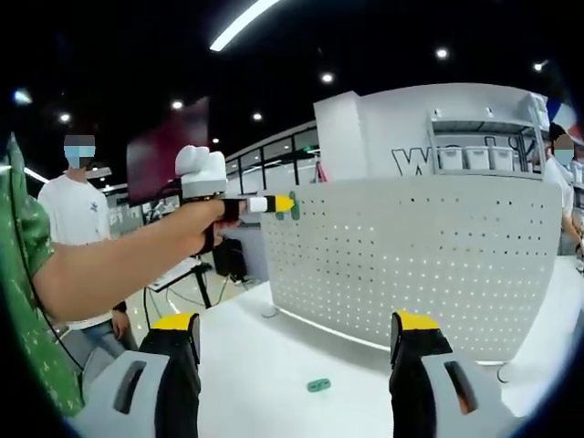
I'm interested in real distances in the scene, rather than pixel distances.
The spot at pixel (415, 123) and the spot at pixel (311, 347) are 2810 millimeters apart.
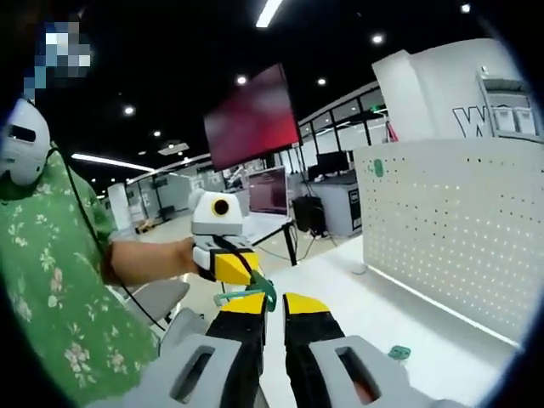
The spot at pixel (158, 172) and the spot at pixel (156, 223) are 1720 millimeters apart.
